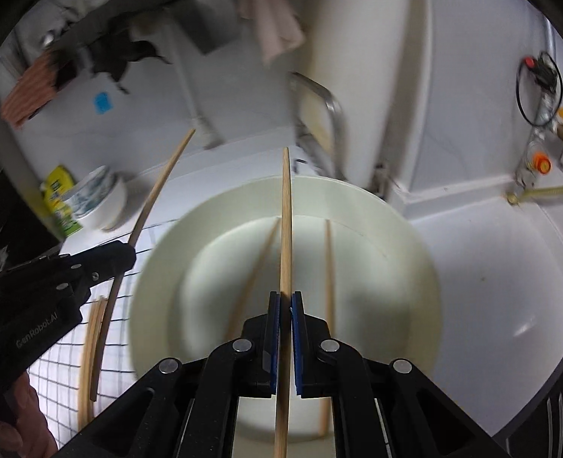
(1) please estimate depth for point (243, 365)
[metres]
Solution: 0.069 m
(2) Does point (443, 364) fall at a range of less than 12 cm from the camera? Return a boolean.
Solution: false
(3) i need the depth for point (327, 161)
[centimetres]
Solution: 38.8 cm
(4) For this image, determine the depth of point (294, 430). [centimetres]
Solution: 14.2 cm
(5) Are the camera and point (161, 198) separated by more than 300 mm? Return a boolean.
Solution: true
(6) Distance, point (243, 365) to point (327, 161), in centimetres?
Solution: 37.0 cm
